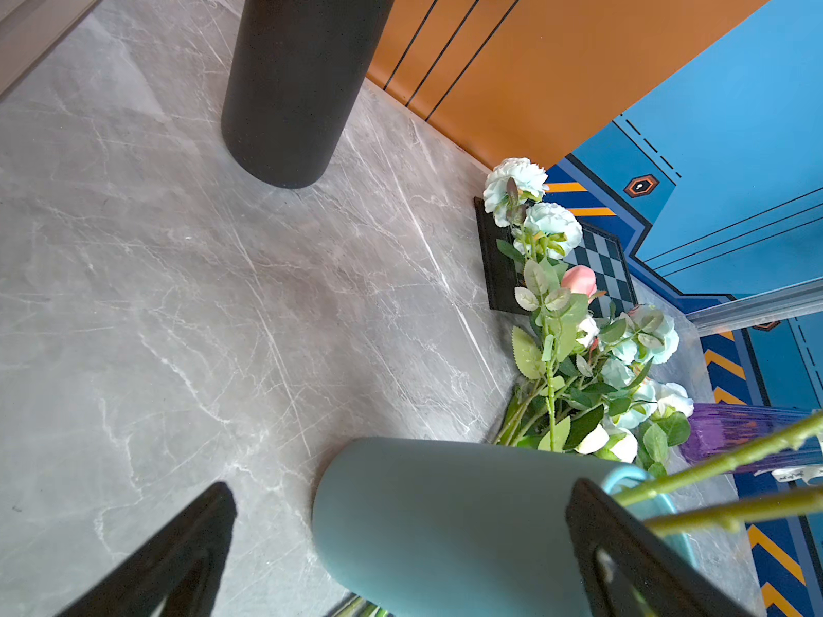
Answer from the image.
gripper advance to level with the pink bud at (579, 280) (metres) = 0.32
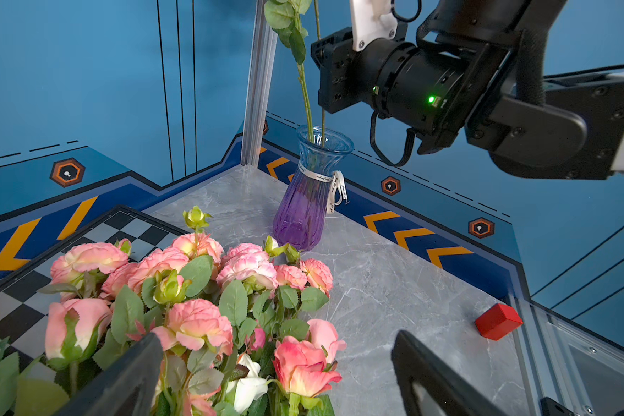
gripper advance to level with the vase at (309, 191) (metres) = 0.33
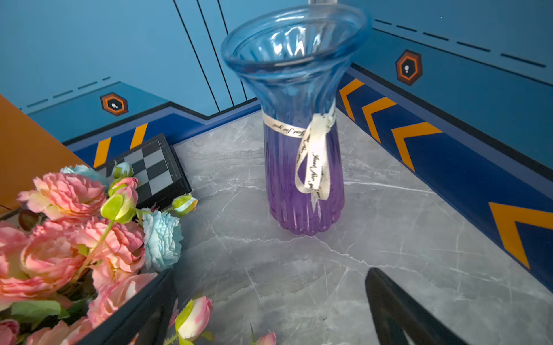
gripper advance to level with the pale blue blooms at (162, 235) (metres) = 0.10
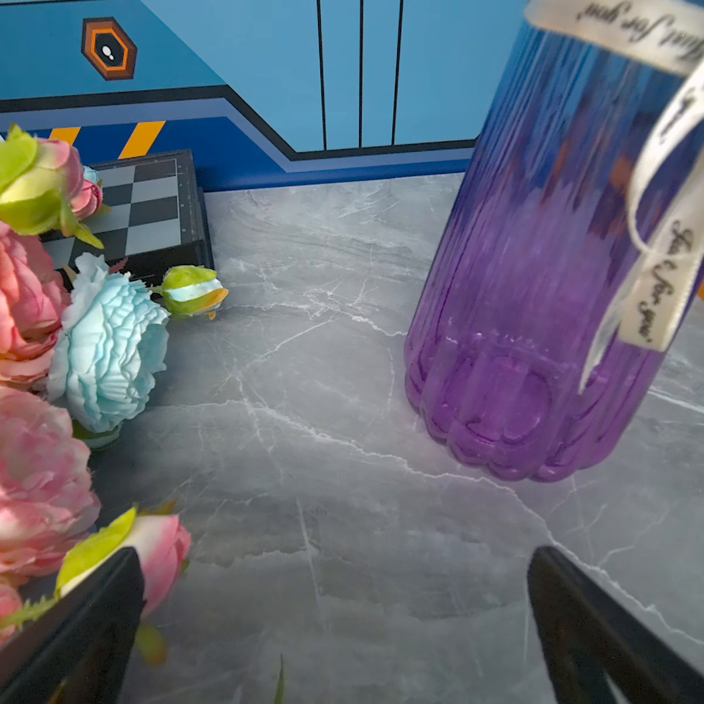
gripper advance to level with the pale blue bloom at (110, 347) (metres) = 0.08
